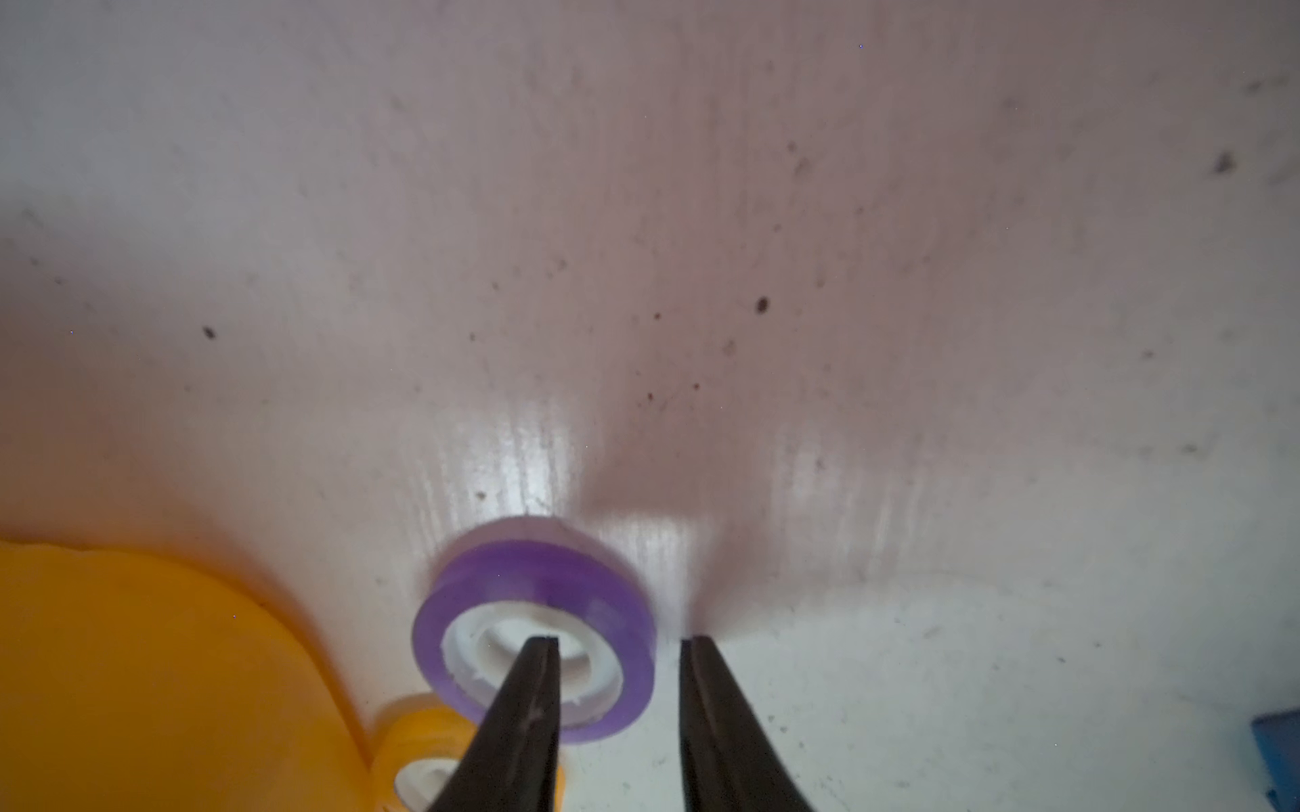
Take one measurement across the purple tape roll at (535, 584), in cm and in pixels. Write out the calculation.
True size ~ 5.2 cm
Edge pixels: (418, 612), (653, 663)
Size in pixels = sqrt((653 - 418)**2 + (663 - 612)**2) = 240 px
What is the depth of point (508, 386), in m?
0.080
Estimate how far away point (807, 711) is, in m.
0.110
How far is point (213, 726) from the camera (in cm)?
8.8
